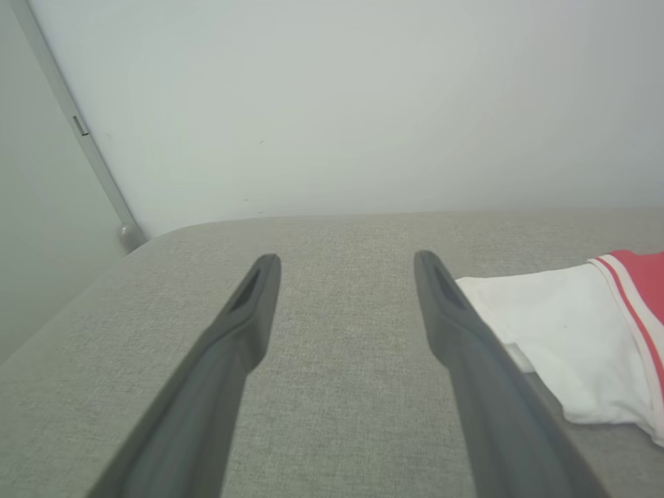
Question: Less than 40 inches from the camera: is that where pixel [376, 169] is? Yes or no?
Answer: yes

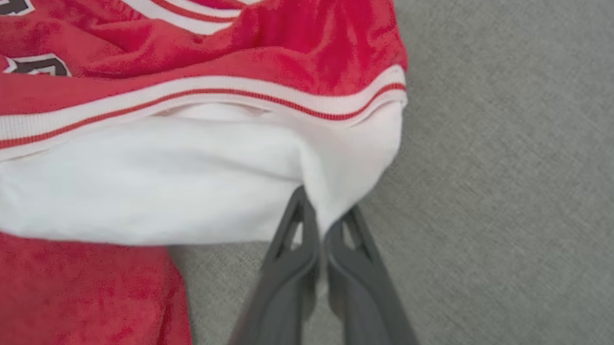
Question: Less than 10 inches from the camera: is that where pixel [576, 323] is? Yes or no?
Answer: yes

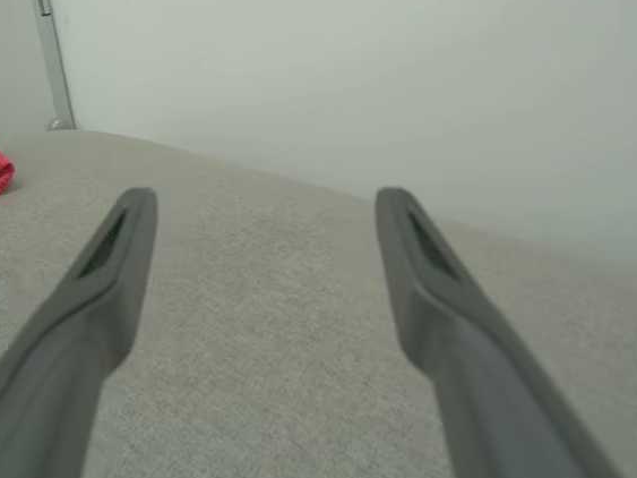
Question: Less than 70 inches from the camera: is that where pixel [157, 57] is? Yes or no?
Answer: yes

